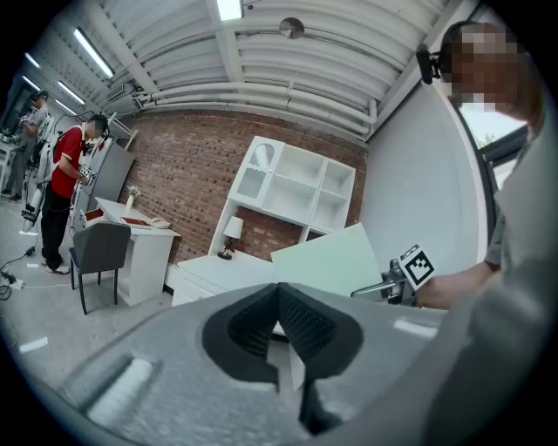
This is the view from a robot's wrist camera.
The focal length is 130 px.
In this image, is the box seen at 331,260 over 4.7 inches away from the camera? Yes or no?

Yes.

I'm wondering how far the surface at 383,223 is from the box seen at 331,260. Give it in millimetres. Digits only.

1062

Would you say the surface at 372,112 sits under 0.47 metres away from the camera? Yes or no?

No.

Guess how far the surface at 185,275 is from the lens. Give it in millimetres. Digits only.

636

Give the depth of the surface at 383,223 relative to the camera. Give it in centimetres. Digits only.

99.1

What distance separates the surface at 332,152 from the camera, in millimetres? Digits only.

1462

